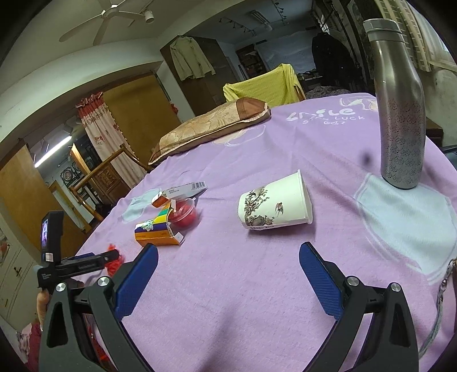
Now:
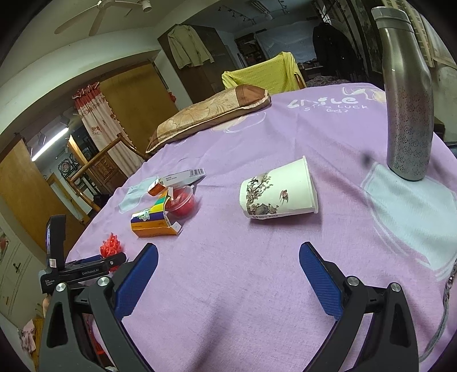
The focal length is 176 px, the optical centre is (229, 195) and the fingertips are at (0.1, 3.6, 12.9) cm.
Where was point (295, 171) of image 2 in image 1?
[290, 184]
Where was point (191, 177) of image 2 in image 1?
[193, 190]
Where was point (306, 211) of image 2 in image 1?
[301, 222]
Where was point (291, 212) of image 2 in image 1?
[286, 223]
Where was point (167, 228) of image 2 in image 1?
[170, 238]
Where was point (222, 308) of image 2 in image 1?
[220, 312]
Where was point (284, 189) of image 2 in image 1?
[279, 202]
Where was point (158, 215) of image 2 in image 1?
[161, 226]
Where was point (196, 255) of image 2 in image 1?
[196, 264]
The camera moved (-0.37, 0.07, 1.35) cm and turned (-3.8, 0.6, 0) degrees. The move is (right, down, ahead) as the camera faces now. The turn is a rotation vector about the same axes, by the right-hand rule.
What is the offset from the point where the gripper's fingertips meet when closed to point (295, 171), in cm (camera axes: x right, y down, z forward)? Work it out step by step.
Match in image 1: (290, 184)
Lens distortion: small
Without the rotation = (290, 184) rotated by (3.8, -0.6, 0) degrees = (288, 172)
Disparity in x = 288 - 295 = -7 px, too small to triangulate
Depth ≈ 17.3 cm
Right of the camera ≈ 6.8 cm
Down from the camera ≈ -2.5 cm
From the fingertips = (right, down, depth) - fingertips = (6.8, -2.5, 17.3) - (0.1, 3.6, 12.9) = (6.7, -6.1, 4.4) cm
Would the fingertips close on that exact spot? no
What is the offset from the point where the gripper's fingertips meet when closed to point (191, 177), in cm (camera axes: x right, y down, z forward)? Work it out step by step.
Match in image 1: (193, 190)
Lens distortion: small
Without the rotation = (193, 190) rotated by (3.8, -0.6, 0) degrees = (191, 178)
Disparity in y = 178 - 177 = 1 px, too small to triangulate
Depth ≈ 31.4 cm
Right of the camera ≈ -7.0 cm
Down from the camera ≈ -3.2 cm
From the fingertips = (right, down, depth) - fingertips = (-7.0, -3.2, 31.4) - (0.1, 3.6, 12.9) = (-7.1, -6.8, 18.5) cm
Would the fingertips close on that exact spot? no
